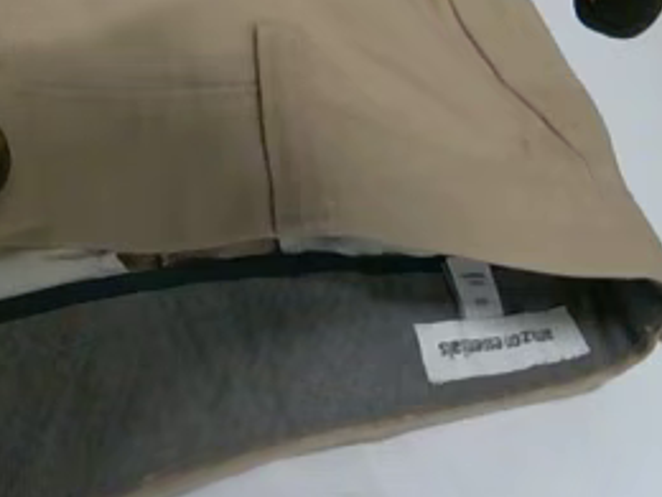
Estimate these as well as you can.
How far does the small white label at pixel <500, 345> lie from the point of view of this shot? [millimeters] Roughly is fine.

Around 303 millimeters.

Quick one: depth of the point at <136, 276>? [millimeters] Roughly is fine.

Around 231 millimeters.

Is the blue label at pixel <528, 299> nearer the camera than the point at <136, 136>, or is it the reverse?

Blue label not visible.

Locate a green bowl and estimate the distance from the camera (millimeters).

No green bowl in this image.

